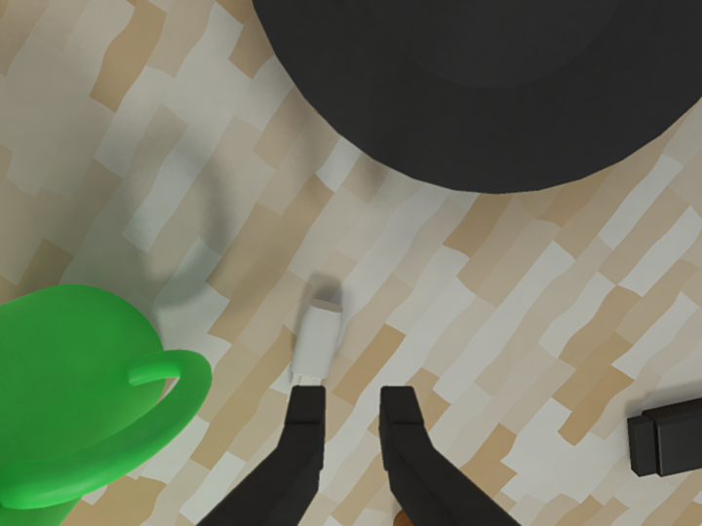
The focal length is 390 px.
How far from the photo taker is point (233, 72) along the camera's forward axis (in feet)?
0.47

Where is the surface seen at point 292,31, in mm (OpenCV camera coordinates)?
(-19, -76, 127)

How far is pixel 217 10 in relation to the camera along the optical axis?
0.458 ft

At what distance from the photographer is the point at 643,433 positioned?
17.5cm

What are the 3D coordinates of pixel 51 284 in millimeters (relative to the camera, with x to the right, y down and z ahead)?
(-123, 9, 159)

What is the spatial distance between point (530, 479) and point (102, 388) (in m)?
0.19

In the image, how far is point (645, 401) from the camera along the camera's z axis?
180 mm

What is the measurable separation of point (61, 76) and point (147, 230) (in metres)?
0.06

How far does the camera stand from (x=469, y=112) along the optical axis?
0.14 m

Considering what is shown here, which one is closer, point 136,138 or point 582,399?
point 136,138

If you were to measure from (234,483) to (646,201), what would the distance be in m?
0.22

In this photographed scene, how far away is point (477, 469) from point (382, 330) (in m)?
0.09

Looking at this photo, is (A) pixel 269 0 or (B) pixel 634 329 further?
(B) pixel 634 329

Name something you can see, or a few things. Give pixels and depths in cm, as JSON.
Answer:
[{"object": "mug", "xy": [83, 397], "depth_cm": 11.8}, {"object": "plug", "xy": [316, 343], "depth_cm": 15.5}]

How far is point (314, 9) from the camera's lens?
129 millimetres

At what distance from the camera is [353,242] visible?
0.16 metres

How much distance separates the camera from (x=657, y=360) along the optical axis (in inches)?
6.93

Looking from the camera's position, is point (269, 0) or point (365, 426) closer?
point (269, 0)
